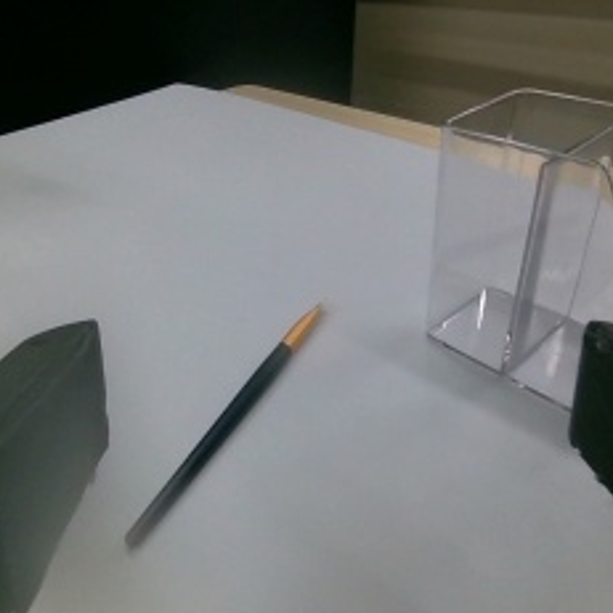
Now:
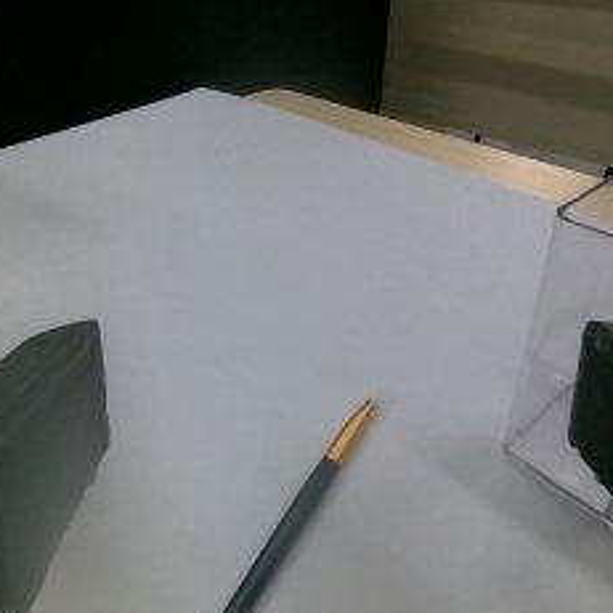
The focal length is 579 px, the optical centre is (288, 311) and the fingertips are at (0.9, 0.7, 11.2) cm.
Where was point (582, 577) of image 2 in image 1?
[481, 413]
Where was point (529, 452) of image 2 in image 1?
[445, 335]
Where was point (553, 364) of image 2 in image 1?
[465, 275]
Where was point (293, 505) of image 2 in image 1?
[253, 375]
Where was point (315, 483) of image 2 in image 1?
[271, 363]
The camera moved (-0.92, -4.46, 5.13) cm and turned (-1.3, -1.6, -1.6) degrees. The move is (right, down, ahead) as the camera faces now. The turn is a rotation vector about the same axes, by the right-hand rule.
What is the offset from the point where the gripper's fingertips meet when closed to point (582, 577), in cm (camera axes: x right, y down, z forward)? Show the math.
Same point in image 1: (481, 413)
Lens distortion: small
Corrected for the turn = (481, 413) rotated by (1.3, 1.6, 1.6) degrees = (496, 406)
Parallax in y = 406 - 577 = -171 px
Pixels from centre = 406 - 311 = 95 px
Depth = (focal length * move down - pixels from centre * move ahead) / parallax = (579 * (-4.46) - 95 * 5.13) / (-171) = (-2582.34 - 487.35) / (-171) = -3069.69 / (-171) = 18.0 cm
Right of the camera = (x - centre x) * depth / focal length = (582 - 288) * 18.0 / 579 = 9.1 cm
Down from the camera = (y - centre y) * depth / focal length = (577 - 311) * 18.0 / 579 = 8.3 cm
From the fingertips = (right, down, depth) - fingertips = (9.1, 8.3, 18.0) - (0.9, 0.7, 11.2) = (8.2, 7.6, 6.8) cm
Between the fingers? no
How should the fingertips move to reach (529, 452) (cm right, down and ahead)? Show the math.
Same point in image 1: (445, 335)
Lens distortion: small
Corrected for the turn = (445, 335) rotated by (1.3, 1.6, 1.6) degrees = (462, 327)
Parallax in y = 327 - 452 = -125 px
Pixels from centre = 327 - 311 = 16 px
Depth = (focal length * move down - pixels from centre * move ahead) / parallax = (579 * (-4.46) - 16 * 5.13) / (-125) = (-2582.34 - 82.08) / (-125) = -2664.42 / (-125) = 21.3 cm
Right of the camera = (x - centre x) * depth / focal length = (529 - 288) * 21.3 / 579 = 8.9 cm
Down from the camera = (y - centre y) * depth / focal length = (452 - 311) * 21.3 / 579 = 5.2 cm
From the fingertips = (right, down, depth) - fingertips = (8.9, 5.2, 21.3) - (0.9, 0.7, 11.2) = (8.0, 4.5, 10.1) cm
Between the fingers? no
